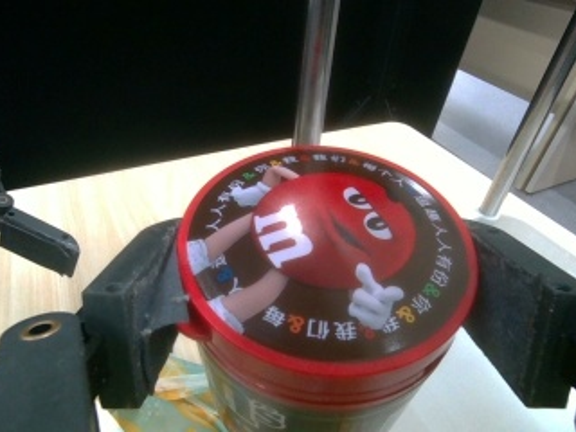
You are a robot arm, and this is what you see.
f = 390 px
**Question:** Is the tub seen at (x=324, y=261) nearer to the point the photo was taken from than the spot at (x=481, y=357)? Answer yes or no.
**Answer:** Yes

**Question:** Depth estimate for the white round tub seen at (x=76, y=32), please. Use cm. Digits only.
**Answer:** No white round tub in this image

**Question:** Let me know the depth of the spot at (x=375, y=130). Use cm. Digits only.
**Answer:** 52.4

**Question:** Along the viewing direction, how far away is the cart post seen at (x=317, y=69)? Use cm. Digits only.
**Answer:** 14.3

